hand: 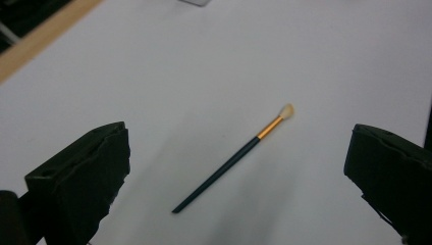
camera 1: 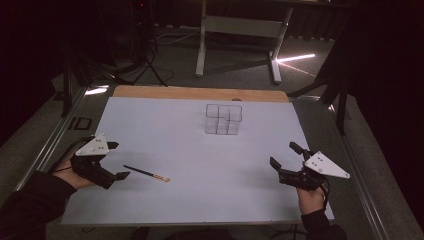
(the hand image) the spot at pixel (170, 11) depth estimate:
35.6 centimetres
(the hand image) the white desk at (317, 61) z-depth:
27.6 centimetres
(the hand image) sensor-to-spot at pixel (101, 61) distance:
31.5 centimetres
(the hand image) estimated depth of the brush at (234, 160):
21.9 centimetres
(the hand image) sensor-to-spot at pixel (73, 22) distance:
40.0 centimetres
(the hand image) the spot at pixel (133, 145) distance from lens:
24.3 centimetres
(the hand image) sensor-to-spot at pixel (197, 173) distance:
22.0 centimetres
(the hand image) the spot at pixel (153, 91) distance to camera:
27.8 centimetres
